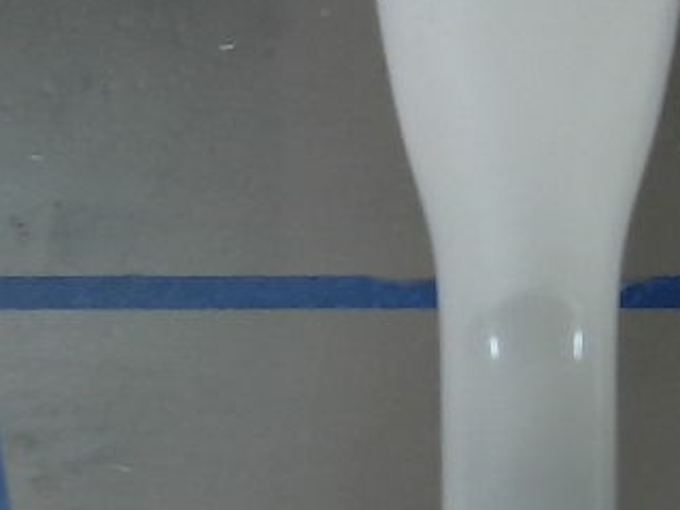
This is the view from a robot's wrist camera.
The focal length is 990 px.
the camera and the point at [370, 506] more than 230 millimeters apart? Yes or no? yes
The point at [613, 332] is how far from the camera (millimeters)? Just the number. 130
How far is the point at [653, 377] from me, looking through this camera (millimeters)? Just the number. 272
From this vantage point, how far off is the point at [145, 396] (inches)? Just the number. 11.5
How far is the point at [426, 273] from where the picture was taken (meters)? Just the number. 0.269
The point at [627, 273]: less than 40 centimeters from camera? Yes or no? yes
